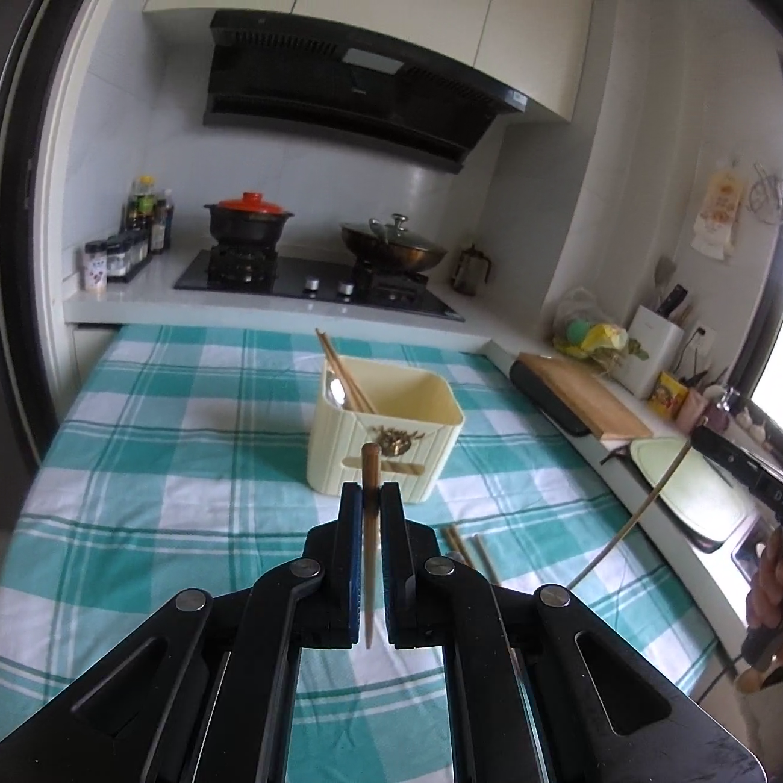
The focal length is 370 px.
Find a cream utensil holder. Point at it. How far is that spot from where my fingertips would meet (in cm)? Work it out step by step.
Where the fingertips would meet: pixel (365, 495), depth ≈ 13.1 cm
Cream utensil holder: pixel (418, 422), depth ≈ 38.6 cm
Forward = object depth - fingertip depth = 38.6 - 13.1 = 25.5 cm
Right of the fingertips ≈ 5.5 cm
Down from the fingertips ≈ -1.0 cm
Distance = sqrt(forward^2 + right^2 + down^2) = sqrt(25.5^2 + 5.5^2 + (-1.0)^2) = 26.1 cm
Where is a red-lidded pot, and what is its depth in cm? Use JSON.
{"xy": [249, 220], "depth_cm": 82.5}
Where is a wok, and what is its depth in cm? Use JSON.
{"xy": [394, 247], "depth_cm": 90.9}
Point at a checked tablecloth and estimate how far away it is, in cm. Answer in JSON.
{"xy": [176, 482], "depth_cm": 38.5}
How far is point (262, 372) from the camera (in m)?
0.64
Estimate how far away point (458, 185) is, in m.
1.22
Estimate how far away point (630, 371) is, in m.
0.90
